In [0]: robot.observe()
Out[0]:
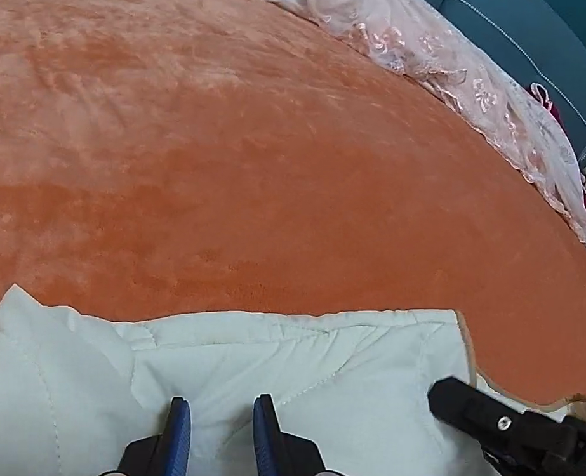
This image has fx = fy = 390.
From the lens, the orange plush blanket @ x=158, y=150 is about 20.6 cm away.
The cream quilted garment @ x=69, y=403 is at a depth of 9.4 cm.
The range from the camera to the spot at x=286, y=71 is 42.2 cm.
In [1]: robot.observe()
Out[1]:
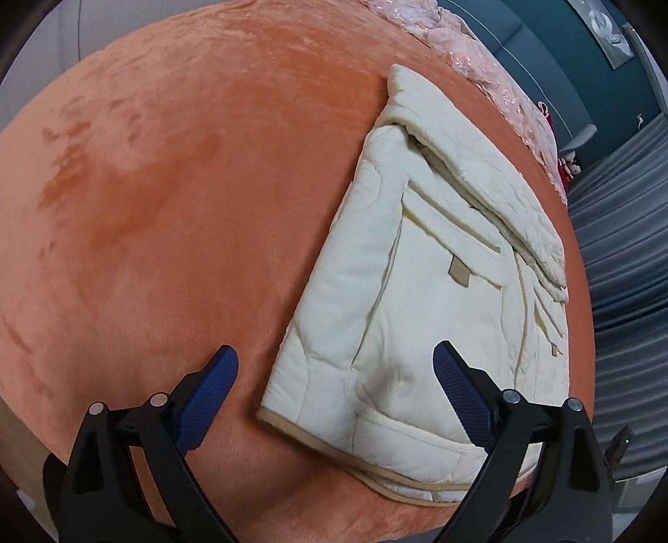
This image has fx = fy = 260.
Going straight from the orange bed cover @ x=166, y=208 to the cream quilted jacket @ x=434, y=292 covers 18.9 cm.
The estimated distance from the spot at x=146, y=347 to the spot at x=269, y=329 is 6.8 cm.
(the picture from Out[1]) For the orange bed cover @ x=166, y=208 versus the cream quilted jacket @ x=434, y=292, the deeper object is the cream quilted jacket.
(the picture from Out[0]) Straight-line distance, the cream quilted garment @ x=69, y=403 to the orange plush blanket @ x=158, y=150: 14.9 cm.
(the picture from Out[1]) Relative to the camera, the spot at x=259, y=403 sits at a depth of 11.7 cm.
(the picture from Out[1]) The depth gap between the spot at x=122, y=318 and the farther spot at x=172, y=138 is 4.2 cm.
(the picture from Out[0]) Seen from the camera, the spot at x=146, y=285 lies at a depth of 14.3 cm.
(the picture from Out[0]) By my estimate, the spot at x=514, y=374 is 24.8 cm from the camera.
